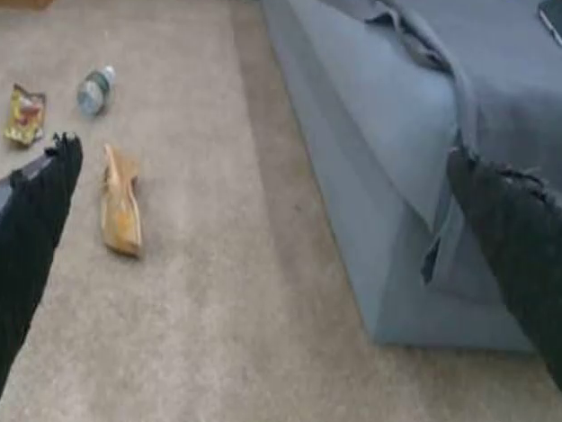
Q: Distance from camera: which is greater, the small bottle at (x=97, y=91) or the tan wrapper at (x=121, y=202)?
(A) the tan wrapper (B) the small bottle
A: (B)
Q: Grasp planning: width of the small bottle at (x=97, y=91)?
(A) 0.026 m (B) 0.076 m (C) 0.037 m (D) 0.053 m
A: (B)
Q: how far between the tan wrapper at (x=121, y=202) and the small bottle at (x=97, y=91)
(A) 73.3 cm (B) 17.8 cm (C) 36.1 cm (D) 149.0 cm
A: (C)
